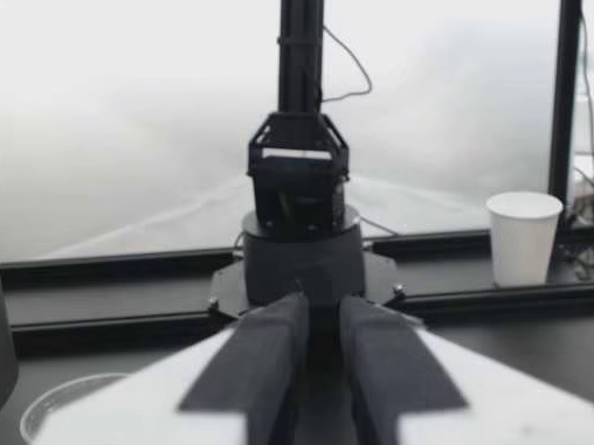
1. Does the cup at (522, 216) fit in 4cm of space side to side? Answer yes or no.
No.
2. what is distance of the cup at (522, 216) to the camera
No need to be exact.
74cm.
